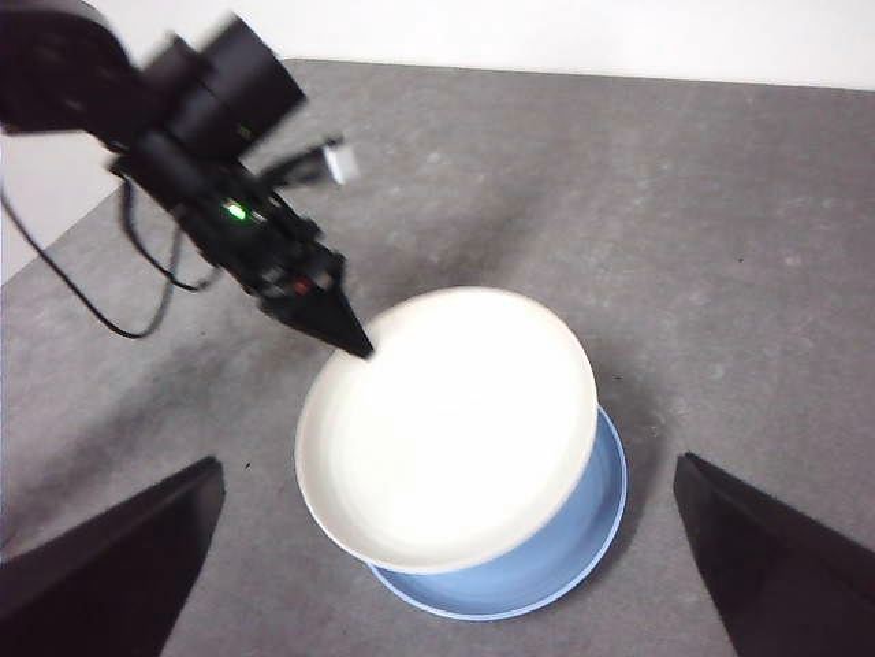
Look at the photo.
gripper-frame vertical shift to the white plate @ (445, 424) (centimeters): down by 13
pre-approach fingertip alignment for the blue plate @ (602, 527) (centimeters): right by 10, down by 20
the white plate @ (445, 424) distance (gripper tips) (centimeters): 28
